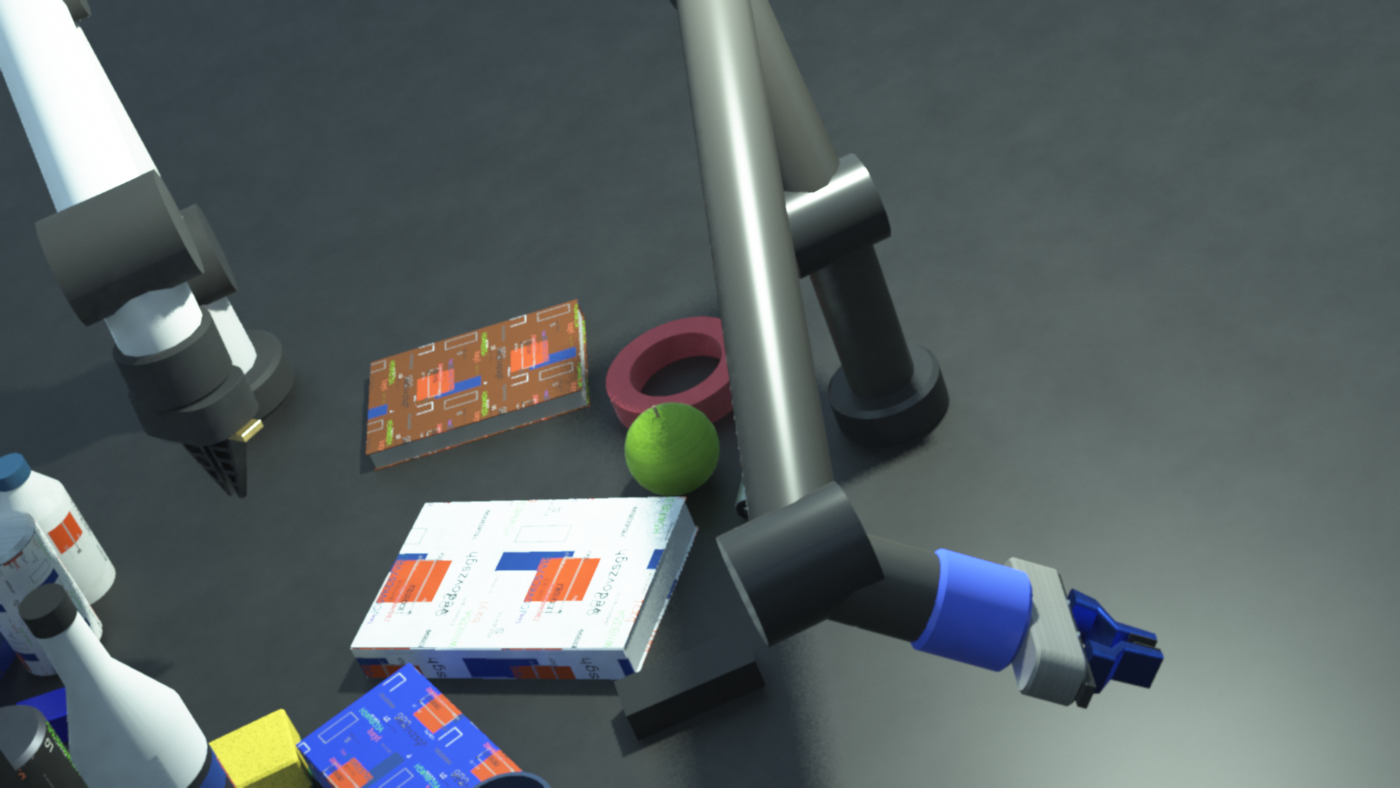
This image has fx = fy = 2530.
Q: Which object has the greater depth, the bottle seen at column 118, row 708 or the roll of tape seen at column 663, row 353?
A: the roll of tape
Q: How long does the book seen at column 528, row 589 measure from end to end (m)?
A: roughly 0.22 m
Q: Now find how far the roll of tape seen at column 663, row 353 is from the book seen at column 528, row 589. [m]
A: roughly 0.28 m
